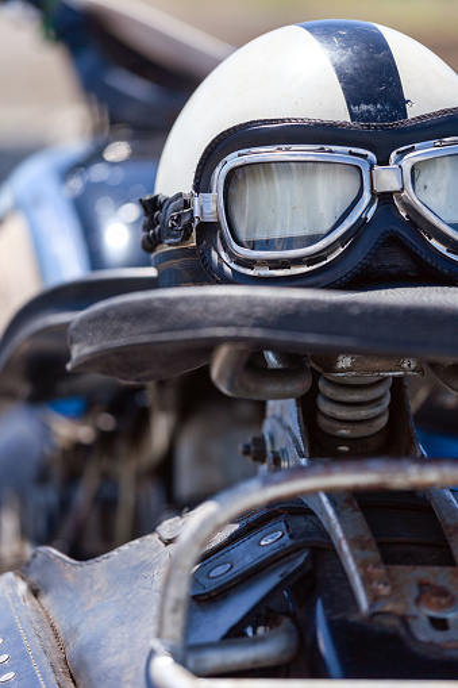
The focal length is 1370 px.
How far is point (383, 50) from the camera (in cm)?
66.0
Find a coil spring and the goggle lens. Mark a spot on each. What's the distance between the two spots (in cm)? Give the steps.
Coil spring: at (353, 406), depth ≈ 64.9 cm
Goggle lens: at (289, 202), depth ≈ 62.8 cm
Offset across the image ≈ 10.0 cm
Depth offset = 64.9 - 62.8 = 2.1 cm
Straight-line distance = sqrt(offset across the image^2 + depth offset^2) = sqrt(10.0^2 + 2.1^2) = 10.2 cm
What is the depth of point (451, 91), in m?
0.659
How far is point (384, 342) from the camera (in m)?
0.517
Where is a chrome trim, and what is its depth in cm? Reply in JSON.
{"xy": [293, 157], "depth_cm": 62.0}
